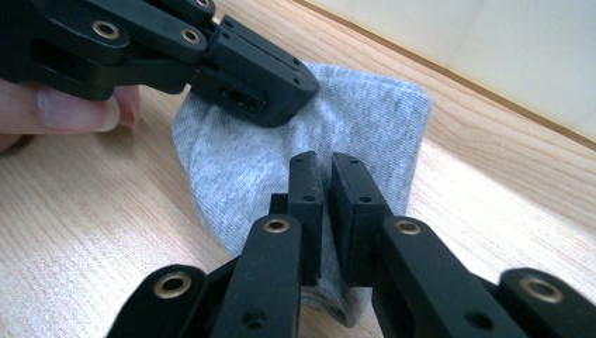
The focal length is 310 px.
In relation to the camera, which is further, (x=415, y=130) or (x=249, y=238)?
(x=415, y=130)

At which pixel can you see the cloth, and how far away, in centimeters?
[352, 111], 9.4 centimeters

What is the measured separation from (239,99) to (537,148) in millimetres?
127

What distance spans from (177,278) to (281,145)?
0.175 ft

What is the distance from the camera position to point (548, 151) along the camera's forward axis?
130mm

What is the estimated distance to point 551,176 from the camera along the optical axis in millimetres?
124

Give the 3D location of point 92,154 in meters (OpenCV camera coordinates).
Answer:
(-0.088, -0.006, 0.130)

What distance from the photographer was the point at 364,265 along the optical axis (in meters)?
0.073

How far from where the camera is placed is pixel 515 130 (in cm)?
13.6

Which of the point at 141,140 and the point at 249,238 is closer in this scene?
the point at 249,238

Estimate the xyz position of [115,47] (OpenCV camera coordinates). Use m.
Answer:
(-0.040, -0.027, 0.067)

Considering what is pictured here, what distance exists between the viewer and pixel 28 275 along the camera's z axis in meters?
0.104

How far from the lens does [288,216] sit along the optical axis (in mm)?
69

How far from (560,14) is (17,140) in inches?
8.59

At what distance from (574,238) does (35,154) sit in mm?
216

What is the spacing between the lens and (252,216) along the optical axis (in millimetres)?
89

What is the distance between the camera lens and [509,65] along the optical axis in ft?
0.418
